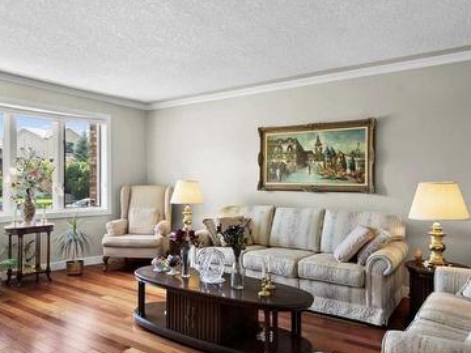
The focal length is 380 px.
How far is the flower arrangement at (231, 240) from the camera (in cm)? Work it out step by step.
Opposite edges: (235, 223), (235, 257)
True span ≈ 25.9 cm
Span in the image = 257 - 223 = 34 px
Depth = focal length · true span / span in the image = 380 · 25.9 / 34 = 289.5 cm
